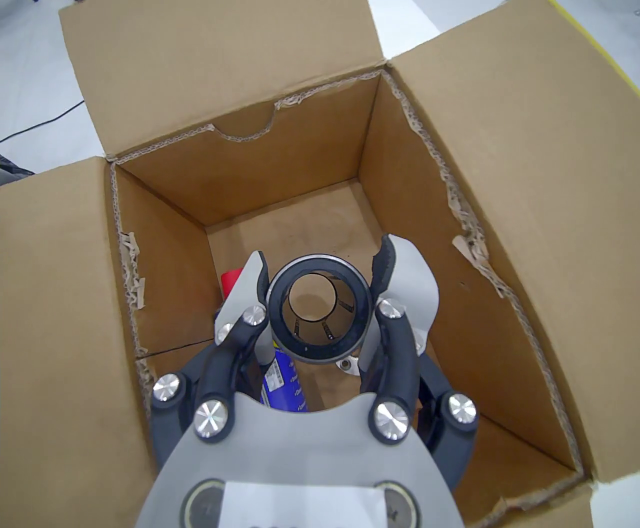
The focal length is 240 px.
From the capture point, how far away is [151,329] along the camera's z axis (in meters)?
0.159

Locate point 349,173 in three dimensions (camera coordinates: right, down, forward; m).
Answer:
(0.052, -0.113, 0.319)

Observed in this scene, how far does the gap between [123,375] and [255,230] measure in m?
0.214

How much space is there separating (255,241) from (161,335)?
0.170 m

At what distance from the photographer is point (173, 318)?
0.185 metres

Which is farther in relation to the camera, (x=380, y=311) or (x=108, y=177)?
(x=108, y=177)

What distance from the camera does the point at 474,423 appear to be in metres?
0.065

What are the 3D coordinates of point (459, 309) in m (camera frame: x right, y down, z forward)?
(0.126, 0.043, 0.196)

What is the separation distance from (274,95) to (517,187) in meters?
0.179

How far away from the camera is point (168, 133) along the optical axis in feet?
0.587

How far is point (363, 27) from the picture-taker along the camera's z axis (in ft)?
0.571

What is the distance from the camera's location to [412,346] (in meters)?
0.075

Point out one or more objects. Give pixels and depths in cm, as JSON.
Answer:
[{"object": "open box", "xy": [280, 165], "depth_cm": 25.4}, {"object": "spray can", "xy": [282, 374], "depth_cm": 22.4}, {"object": "hollow metal cylinder", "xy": [320, 355], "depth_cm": 11.3}]

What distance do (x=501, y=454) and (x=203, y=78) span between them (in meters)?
0.352

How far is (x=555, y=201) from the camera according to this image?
4.98 inches

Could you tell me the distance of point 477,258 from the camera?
14.9 centimetres

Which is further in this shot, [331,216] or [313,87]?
[331,216]

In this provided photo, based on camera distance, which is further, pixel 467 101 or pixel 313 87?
pixel 313 87
